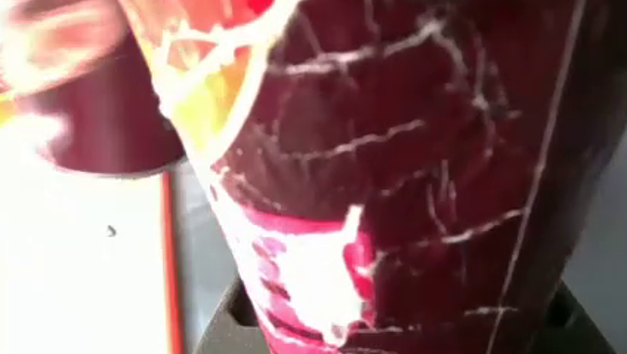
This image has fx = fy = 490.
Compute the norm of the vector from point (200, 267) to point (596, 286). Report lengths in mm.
203
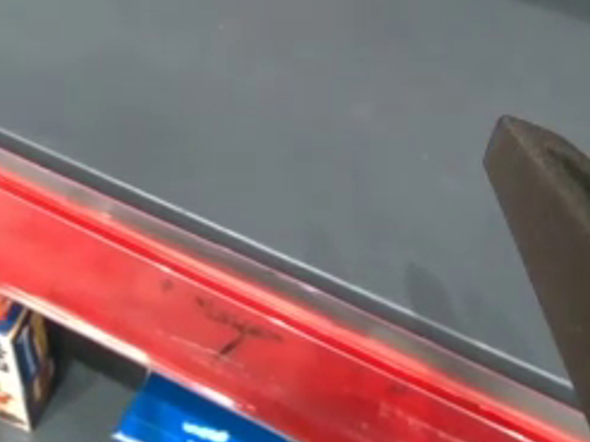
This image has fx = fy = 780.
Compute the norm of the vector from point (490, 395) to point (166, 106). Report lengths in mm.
136
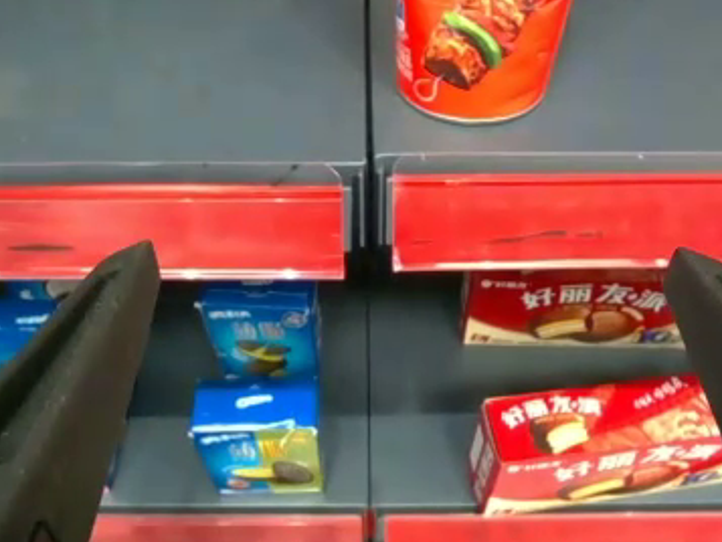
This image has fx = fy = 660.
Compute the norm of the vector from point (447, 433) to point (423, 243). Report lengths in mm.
358
